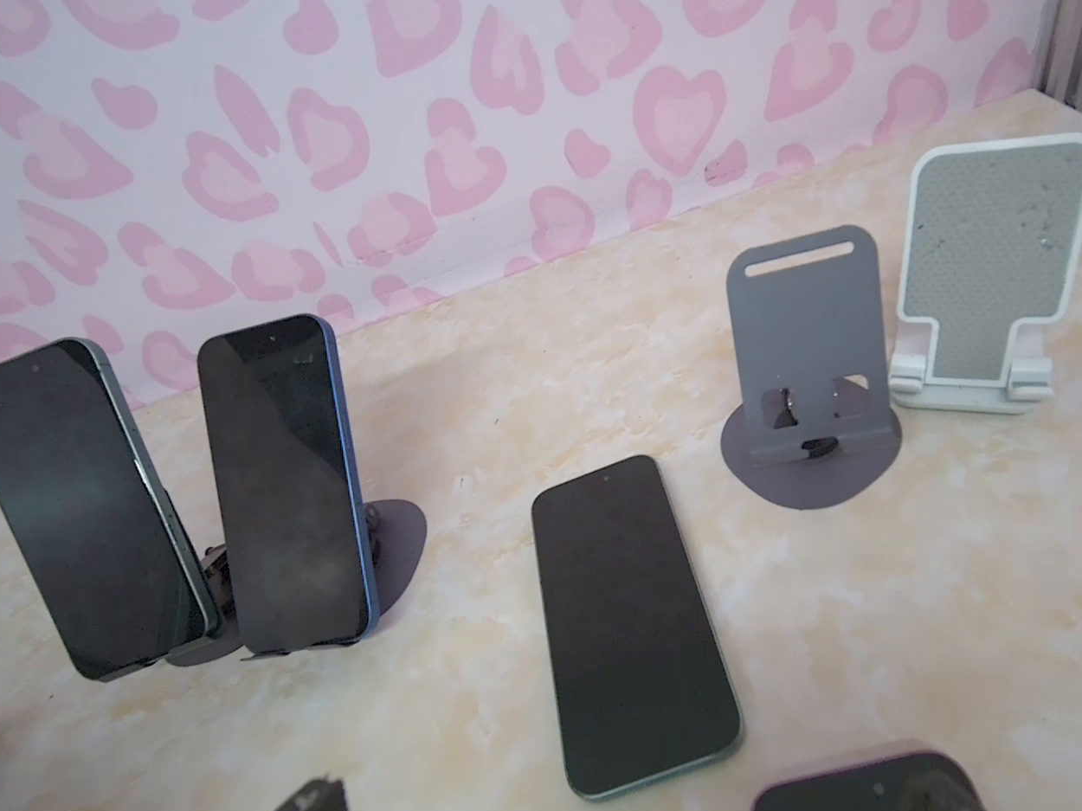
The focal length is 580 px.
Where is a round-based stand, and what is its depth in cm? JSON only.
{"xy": [818, 483], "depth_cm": 27.9}
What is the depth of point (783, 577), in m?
0.26
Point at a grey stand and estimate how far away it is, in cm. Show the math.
Pixel: (812, 432)
Opposite edges: (740, 379), (885, 360)
Size in the image = sqrt((885 - 740)^2 + (379 - 360)^2) = 146 px
Physical size ≈ 5.8 cm
Depth = focal length * physical size / size in the image = 580 * 5.8 / 146 = 23.0 cm
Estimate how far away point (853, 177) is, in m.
0.44
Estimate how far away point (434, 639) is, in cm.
28.4
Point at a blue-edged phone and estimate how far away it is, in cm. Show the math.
Pixel: (270, 371)
Opposite edges: (261, 324), (314, 644)
Size in the image = sqrt((314 - 261)^2 + (644 - 324)^2) = 324 px
Physical size ≈ 14.5 cm
Depth = focal length * physical size / size in the image = 580 * 14.5 / 324 = 26.0 cm
